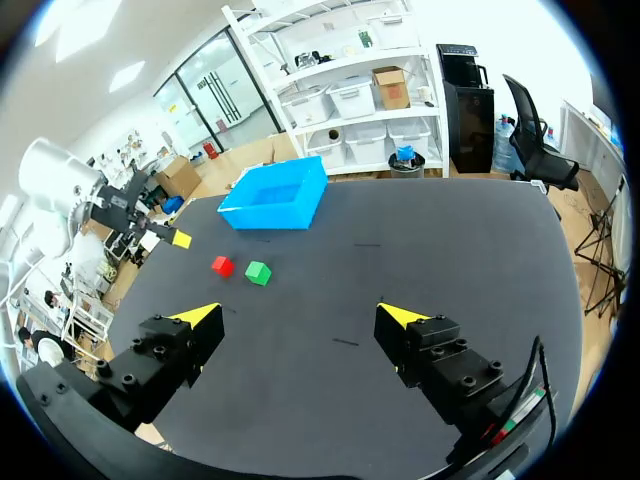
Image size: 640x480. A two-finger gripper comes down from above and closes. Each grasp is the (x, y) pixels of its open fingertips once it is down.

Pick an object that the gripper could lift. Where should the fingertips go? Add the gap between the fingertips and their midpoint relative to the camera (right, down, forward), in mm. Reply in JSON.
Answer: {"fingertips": [[251, 286], [269, 264]], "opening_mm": 52, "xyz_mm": [-86, 76, 372]}

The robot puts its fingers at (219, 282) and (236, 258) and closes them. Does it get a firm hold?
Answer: Yes

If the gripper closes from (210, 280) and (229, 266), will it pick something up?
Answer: No

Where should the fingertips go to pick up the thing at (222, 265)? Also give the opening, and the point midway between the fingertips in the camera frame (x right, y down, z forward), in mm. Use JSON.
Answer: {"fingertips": [[213, 282], [236, 254]], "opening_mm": 78, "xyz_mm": [-177, 73, 423]}

